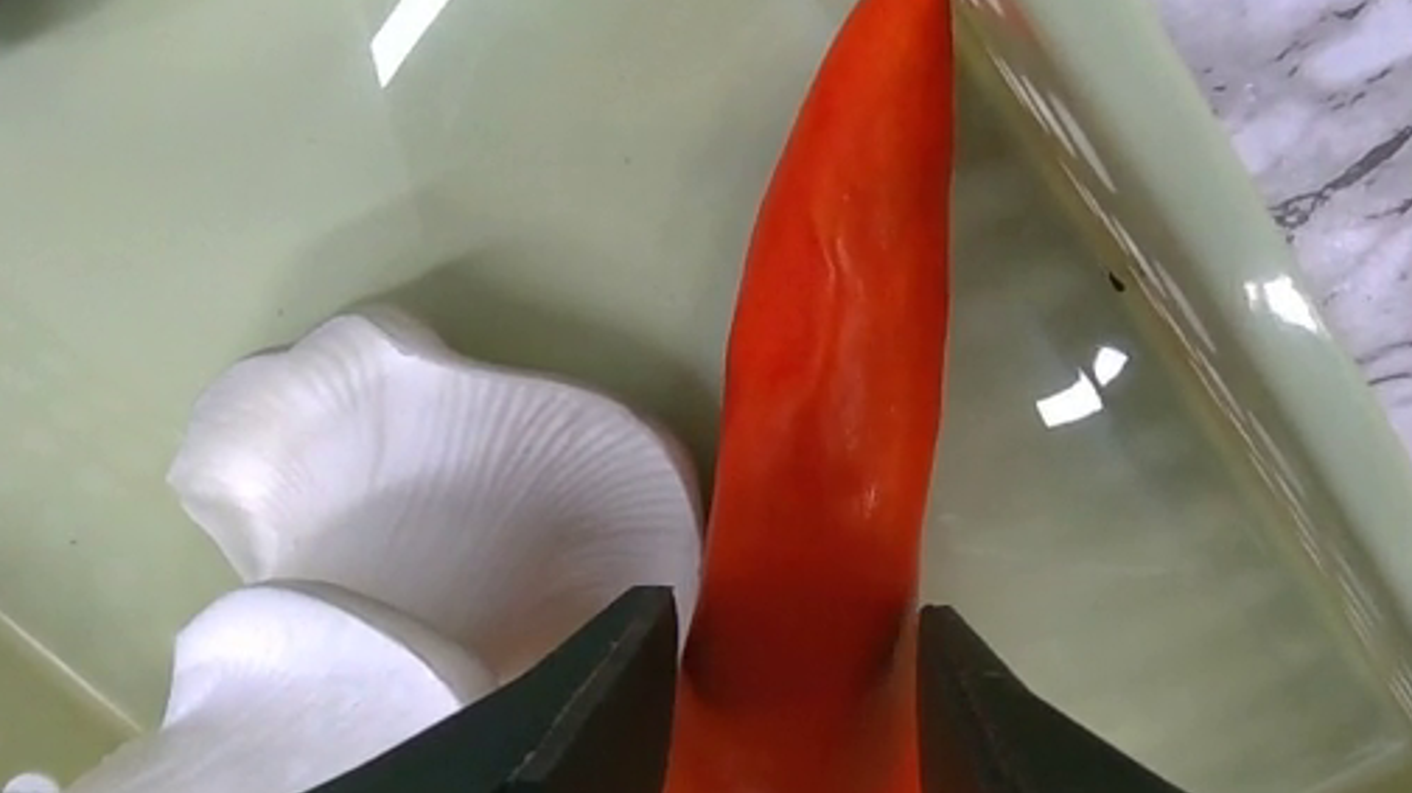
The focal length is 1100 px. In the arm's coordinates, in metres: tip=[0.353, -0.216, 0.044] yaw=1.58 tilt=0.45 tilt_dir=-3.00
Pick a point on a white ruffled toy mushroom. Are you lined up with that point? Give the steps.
White ruffled toy mushroom: at (435, 480)
Spot straight below the gripper: (787, 630)
Error right in the picture ~ -0.044 m
Error up in the picture ~ 0.022 m
Picture right, in the arm's axes = (cos(yaw), sin(yaw)) = (cos(1.58), sin(1.58)) = (-0.009, 1.000)
Picture up, in the arm's axes = (-sin(yaw), cos(yaw)) = (-1.000, -0.009)
Move = error right * picture right + error up * picture up = -0.044 * (-0.009, 1.000) + 0.022 * (-1.000, -0.009) = (-0.022, -0.044) m
Goal = tip + move = (0.353, -0.216) + (-0.022, -0.044) = (0.331, -0.260) m
Distance to move = sqrt((-0.022)**2 + (-0.044)**2) = 0.049 m
Lined up (within 0.02 m)? 0.049 >= 0.02, so no
